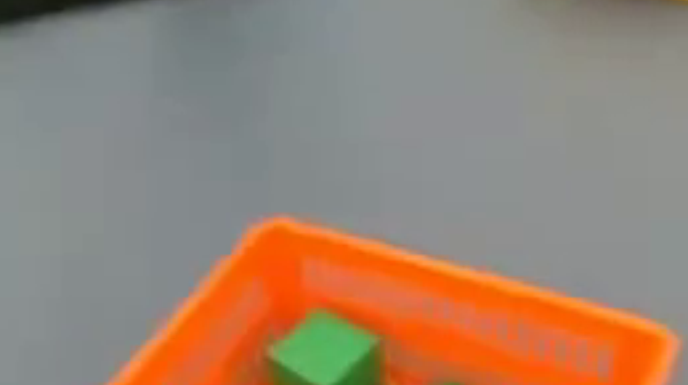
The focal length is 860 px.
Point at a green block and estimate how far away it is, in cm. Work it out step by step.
Position in the image: (325, 359)
Endpoints: (272, 366), (381, 366)
Apparent size = 381 − 272 = 109 px
True size ≈ 3.7 cm
Depth = focal length × true size / apparent size = 860 × 3.7 / 109 = 29.2 cm
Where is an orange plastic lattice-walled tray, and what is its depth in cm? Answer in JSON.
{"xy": [561, 362], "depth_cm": 27.9}
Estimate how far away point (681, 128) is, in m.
0.42
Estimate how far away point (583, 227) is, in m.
0.38
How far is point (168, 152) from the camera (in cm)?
45.0
